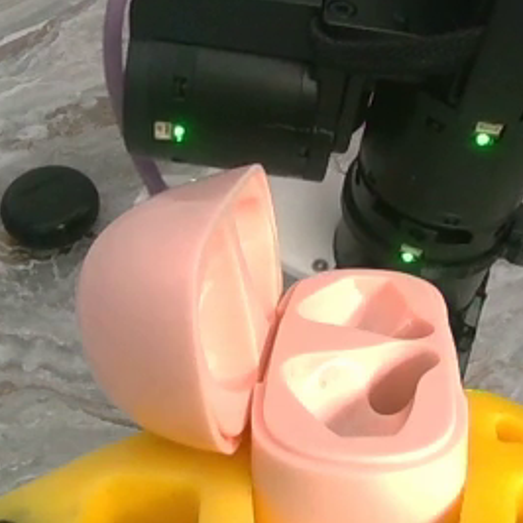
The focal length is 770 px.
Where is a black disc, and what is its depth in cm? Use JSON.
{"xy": [56, 205], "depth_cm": 39.7}
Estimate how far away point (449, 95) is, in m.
0.201
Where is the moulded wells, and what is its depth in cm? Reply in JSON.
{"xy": [366, 350], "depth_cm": 7.8}
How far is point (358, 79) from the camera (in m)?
0.207
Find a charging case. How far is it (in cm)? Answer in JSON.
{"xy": [366, 449], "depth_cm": 6.4}
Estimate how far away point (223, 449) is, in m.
0.069
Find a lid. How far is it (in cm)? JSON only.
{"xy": [174, 309], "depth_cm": 6.5}
